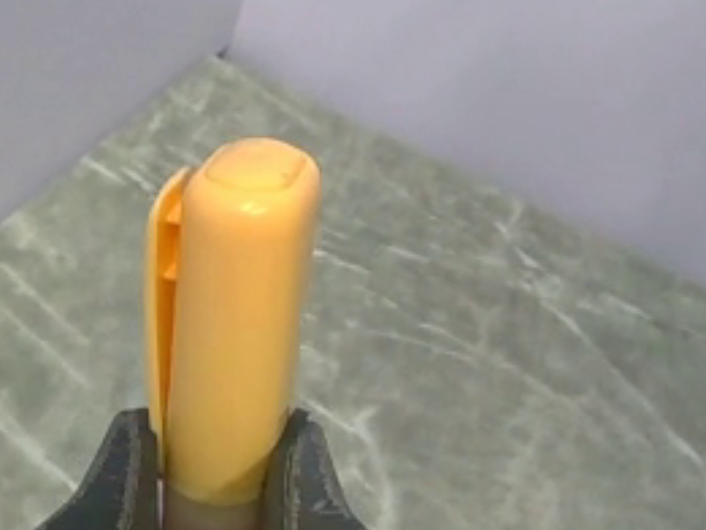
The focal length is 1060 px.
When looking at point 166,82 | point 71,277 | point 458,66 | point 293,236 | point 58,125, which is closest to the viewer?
point 293,236

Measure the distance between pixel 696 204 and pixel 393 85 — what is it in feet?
0.673

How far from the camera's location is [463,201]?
25.75 inches

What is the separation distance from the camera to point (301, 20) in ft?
2.297

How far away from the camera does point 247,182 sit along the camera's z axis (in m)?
0.115

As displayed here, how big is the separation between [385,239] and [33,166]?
196 mm

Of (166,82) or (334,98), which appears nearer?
(166,82)

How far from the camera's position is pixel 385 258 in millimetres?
580

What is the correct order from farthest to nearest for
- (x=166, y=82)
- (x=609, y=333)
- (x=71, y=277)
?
(x=166, y=82) → (x=609, y=333) → (x=71, y=277)

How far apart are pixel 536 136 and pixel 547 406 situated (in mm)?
224

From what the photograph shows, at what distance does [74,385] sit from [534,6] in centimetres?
37.2

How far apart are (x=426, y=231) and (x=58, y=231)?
8.36 inches

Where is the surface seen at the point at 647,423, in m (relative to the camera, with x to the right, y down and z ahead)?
(0.148, 0.080, 0.542)

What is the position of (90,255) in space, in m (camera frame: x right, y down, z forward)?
(-0.125, -0.005, 0.499)

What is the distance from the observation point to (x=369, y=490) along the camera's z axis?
44.4 centimetres

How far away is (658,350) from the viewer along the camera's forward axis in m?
0.596

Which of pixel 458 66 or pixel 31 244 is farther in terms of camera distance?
pixel 458 66

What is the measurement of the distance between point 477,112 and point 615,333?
180 millimetres

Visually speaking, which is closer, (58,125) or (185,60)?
(58,125)

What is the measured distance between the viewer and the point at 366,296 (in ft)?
1.799

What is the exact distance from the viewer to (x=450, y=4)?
2.180 feet

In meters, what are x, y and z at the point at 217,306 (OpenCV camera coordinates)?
(-0.015, 0.005, 0.117)

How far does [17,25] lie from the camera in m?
0.437
